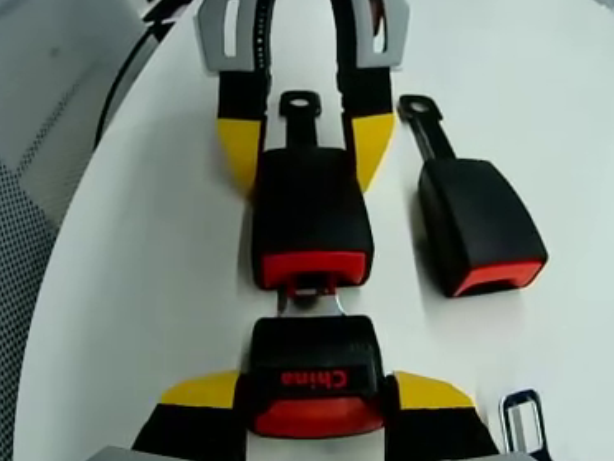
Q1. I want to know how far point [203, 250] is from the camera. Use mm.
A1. 179 mm

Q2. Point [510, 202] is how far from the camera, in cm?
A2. 16.0 cm

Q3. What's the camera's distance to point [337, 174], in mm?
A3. 172 mm

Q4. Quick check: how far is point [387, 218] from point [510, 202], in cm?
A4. 6.9 cm

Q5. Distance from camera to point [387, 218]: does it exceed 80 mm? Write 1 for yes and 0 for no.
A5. 1

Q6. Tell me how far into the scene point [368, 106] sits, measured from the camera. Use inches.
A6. 6.6 in

